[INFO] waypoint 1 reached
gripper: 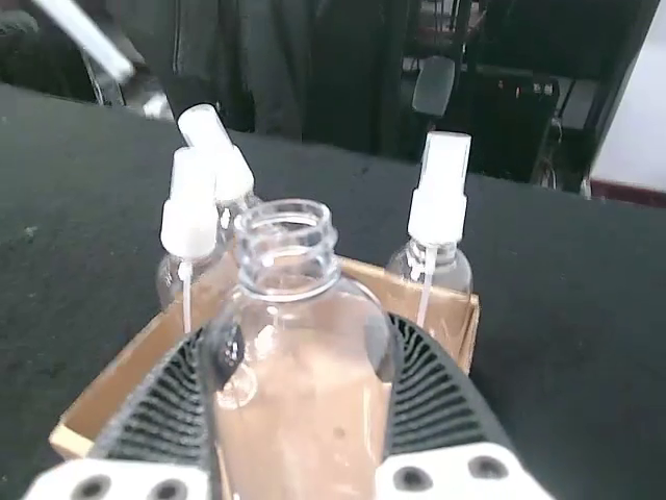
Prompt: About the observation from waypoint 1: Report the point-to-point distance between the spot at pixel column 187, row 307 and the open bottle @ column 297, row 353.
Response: 113 mm

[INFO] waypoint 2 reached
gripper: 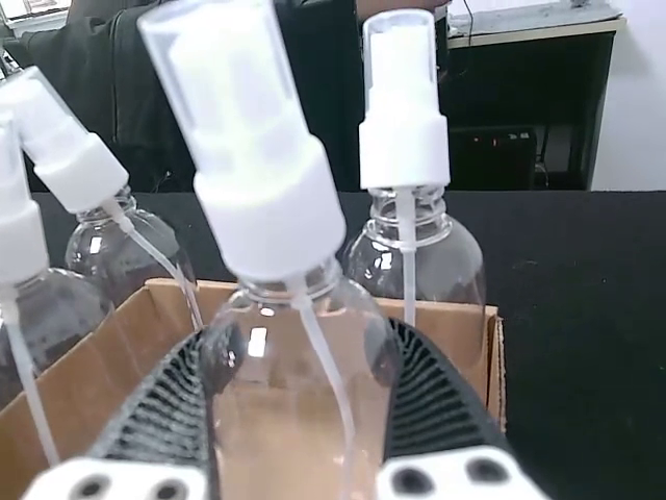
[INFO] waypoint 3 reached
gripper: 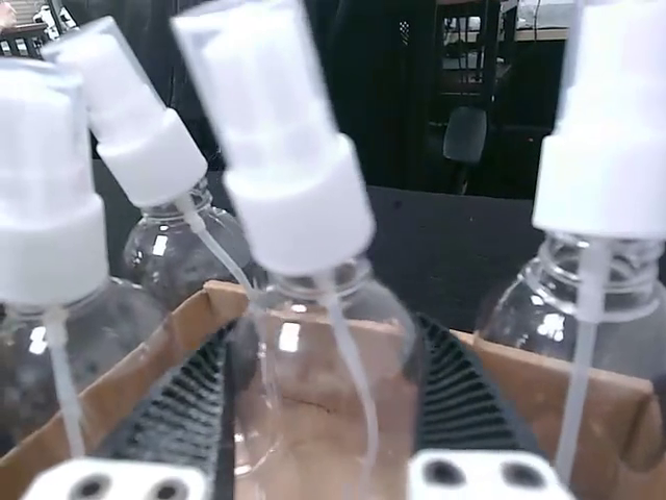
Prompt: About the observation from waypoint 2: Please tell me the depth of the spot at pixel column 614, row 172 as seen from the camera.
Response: 1398 mm

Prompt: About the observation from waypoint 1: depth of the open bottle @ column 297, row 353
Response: 105 mm

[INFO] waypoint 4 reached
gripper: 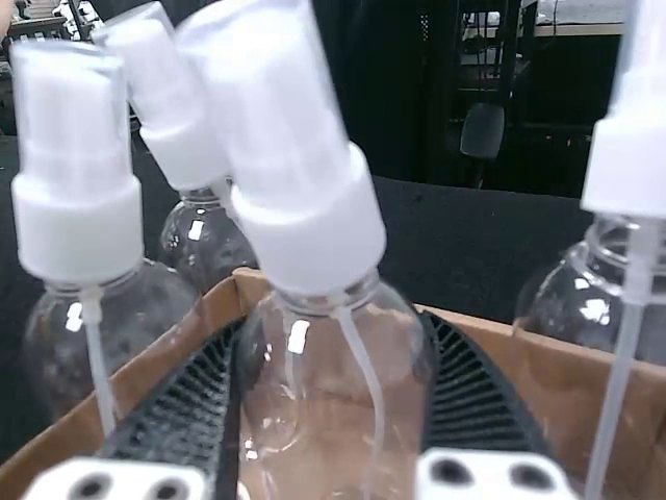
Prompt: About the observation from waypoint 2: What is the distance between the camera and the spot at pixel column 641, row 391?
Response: 188 mm

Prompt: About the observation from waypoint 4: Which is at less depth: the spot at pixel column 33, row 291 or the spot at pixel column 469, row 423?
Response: The spot at pixel column 469, row 423

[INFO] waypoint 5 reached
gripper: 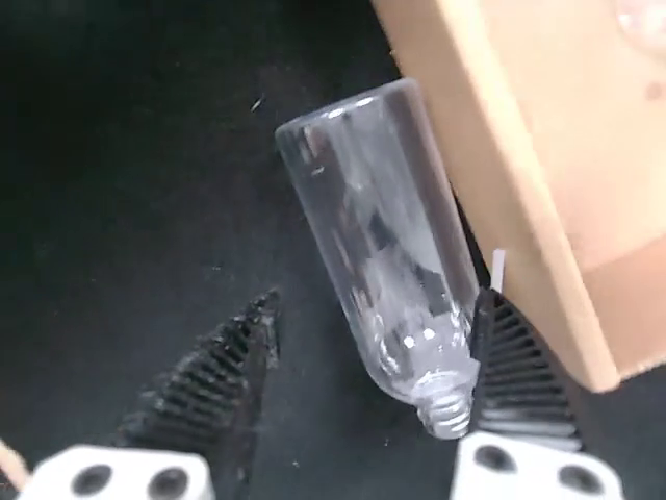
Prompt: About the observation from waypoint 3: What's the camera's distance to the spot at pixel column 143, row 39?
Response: 489 mm

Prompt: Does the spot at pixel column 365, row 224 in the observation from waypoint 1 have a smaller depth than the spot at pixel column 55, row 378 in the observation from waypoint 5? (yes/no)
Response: No

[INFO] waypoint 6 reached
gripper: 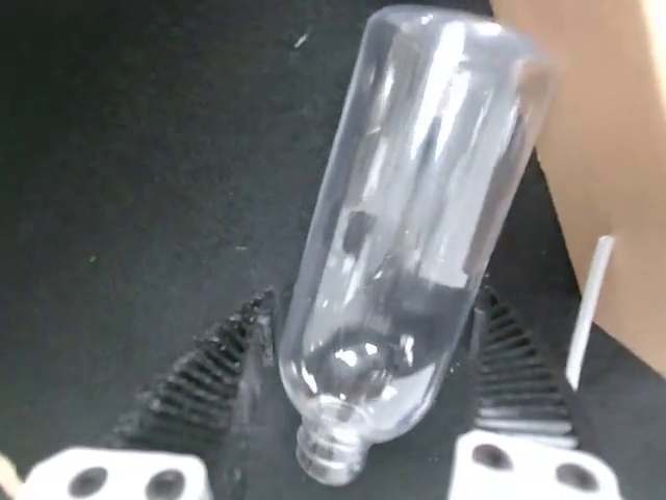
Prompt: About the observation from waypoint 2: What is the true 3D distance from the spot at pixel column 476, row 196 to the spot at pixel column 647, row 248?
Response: 112 mm

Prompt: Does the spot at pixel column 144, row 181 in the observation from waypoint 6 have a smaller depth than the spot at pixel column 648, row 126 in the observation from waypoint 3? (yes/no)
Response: No

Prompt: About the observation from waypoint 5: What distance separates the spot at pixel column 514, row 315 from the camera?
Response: 111 mm

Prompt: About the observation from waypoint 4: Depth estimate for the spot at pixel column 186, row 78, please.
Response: 112 mm

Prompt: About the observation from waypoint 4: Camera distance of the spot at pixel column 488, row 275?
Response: 246 mm

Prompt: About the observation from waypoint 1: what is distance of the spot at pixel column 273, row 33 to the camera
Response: 548 mm

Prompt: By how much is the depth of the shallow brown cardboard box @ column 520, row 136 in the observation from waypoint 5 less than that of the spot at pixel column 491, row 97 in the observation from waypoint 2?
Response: 1327 mm

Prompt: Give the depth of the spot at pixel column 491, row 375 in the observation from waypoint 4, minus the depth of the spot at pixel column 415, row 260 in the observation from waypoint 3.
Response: -168 mm

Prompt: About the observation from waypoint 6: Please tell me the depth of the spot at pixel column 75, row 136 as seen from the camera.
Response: 115 mm

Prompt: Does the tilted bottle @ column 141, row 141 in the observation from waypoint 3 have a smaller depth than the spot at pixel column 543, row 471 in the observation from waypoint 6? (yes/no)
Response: No

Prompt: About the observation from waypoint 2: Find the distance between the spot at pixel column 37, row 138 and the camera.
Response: 137 mm

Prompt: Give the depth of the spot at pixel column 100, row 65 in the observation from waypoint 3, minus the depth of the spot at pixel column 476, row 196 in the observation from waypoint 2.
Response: -232 mm

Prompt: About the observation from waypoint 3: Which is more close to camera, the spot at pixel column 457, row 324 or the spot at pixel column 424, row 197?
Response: The spot at pixel column 457, row 324

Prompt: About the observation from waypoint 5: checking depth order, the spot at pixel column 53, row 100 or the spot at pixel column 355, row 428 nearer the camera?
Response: The spot at pixel column 53, row 100

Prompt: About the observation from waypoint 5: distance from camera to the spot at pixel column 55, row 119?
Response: 139 mm

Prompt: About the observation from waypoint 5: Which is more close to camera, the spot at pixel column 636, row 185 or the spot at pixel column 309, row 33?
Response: The spot at pixel column 309, row 33

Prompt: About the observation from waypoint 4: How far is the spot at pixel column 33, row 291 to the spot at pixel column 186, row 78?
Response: 207 mm

